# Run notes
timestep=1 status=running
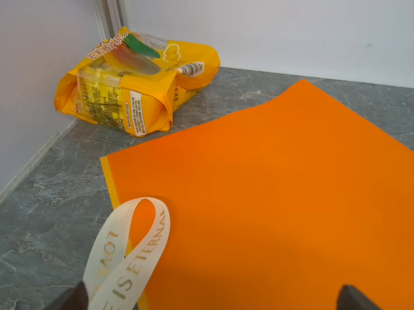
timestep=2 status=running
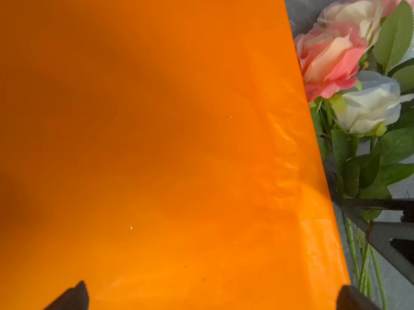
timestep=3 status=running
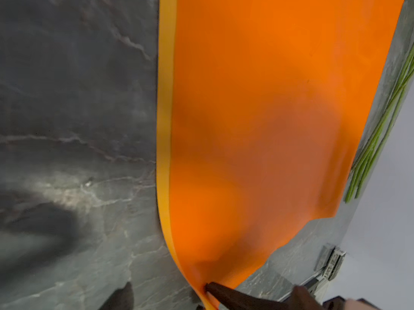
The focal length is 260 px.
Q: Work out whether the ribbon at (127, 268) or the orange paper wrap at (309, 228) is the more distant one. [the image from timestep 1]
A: Comparing how far the ribbon at (127, 268) and the orange paper wrap at (309, 228) are from the camera, the farther is the orange paper wrap.
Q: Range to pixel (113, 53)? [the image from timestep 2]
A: The z-distance from the camera to pixel (113, 53) is 14.7 centimetres.
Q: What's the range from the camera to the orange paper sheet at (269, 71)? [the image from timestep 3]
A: The orange paper sheet at (269, 71) has a depth from the camera of 15.4 centimetres.
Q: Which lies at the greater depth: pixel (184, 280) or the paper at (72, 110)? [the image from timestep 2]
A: Between the paper at (72, 110) and pixel (184, 280), the one that lies farther from the camera is pixel (184, 280).
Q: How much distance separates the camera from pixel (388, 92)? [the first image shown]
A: Looking through the camera, pixel (388, 92) is about 36.4 centimetres away.
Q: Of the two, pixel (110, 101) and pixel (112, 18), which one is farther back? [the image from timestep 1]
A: Checking pixel (110, 101) against pixel (112, 18), the farther from the camera turns out to be pixel (112, 18).
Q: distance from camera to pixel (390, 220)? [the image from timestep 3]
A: The distance from the camera to pixel (390, 220) comes out to 63.3 centimetres.
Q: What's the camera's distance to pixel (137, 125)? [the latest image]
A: Seen from the camera, pixel (137, 125) lies at a depth of 10.5 centimetres.
